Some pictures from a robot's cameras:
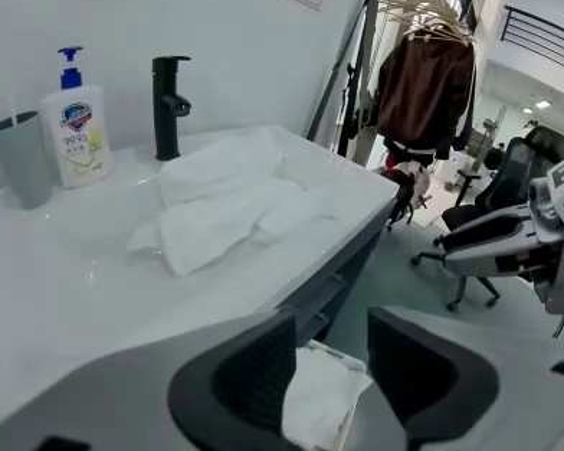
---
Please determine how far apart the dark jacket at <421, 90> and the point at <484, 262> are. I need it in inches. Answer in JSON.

{"answer_in": 48.7}

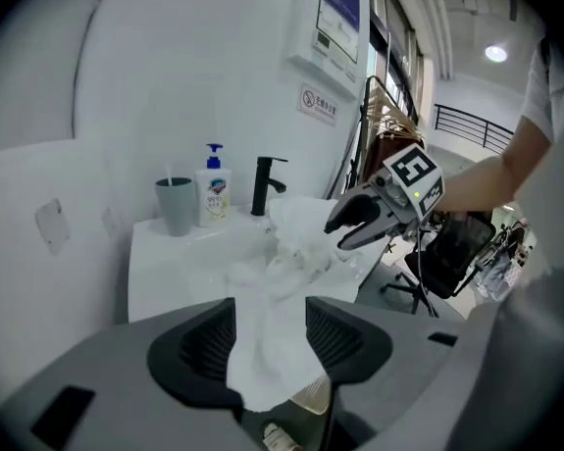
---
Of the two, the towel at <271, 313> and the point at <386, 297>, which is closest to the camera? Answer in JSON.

{"answer": "towel at <271, 313>"}

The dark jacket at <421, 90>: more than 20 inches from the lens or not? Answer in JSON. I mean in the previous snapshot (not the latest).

{"answer": true}

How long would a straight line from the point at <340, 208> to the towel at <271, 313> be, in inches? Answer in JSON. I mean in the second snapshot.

{"answer_in": 8.1}

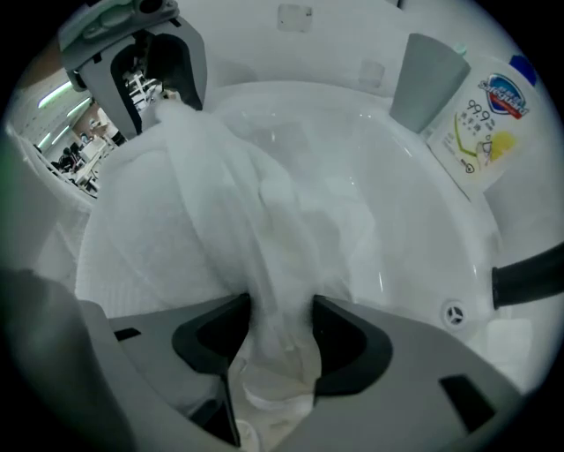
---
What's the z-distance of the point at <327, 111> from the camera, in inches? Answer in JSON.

{"answer_in": 4.7}

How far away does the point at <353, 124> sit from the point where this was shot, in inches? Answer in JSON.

{"answer_in": 5.0}

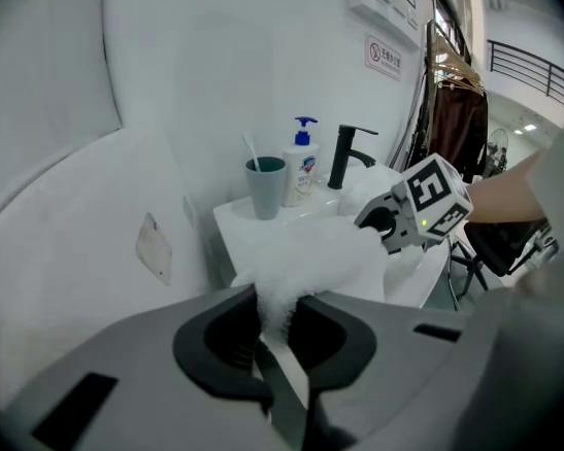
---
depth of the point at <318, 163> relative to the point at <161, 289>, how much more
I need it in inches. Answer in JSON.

{"answer_in": 14.8}

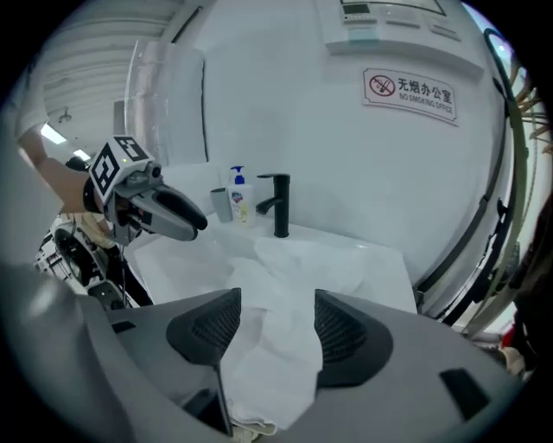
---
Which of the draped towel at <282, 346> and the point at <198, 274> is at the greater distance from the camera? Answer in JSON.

{"answer": "point at <198, 274>"}

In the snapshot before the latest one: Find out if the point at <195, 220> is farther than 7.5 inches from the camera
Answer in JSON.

{"answer": true}

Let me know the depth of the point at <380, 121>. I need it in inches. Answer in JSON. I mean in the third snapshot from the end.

{"answer_in": 4.4}

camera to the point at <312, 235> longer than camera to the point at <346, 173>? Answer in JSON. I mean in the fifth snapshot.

{"answer": true}

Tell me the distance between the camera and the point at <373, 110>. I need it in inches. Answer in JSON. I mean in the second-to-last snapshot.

{"answer_in": 17.6}

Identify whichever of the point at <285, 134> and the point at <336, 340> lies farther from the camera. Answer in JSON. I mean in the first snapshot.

{"answer": "point at <336, 340>"}

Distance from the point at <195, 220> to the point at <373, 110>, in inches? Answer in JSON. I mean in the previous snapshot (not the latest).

{"answer_in": 27.4}

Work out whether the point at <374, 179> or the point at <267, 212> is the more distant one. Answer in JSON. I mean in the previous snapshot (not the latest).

{"answer": "point at <374, 179>"}

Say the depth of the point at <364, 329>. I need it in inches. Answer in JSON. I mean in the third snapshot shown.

{"answer_in": 1.8}

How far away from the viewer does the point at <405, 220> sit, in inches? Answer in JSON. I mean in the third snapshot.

{"answer_in": 4.5}

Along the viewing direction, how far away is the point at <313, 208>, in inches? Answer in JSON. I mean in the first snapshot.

{"answer_in": 13.6}

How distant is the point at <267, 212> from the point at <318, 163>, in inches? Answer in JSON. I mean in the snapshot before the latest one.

{"answer_in": 11.1}

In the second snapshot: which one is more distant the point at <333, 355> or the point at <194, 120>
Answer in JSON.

{"answer": "point at <194, 120>"}

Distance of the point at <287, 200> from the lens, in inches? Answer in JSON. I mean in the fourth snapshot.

{"answer_in": 14.1}

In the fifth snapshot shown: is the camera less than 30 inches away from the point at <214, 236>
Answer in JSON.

{"answer": true}

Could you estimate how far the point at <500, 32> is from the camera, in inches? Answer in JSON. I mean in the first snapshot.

{"answer_in": 75.1}

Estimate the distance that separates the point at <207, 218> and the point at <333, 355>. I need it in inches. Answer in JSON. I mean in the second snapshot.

{"answer_in": 13.8}

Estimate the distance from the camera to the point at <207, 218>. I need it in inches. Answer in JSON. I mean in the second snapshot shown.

{"answer_in": 13.0}

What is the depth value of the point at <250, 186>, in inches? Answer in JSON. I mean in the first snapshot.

{"answer_in": 15.5}

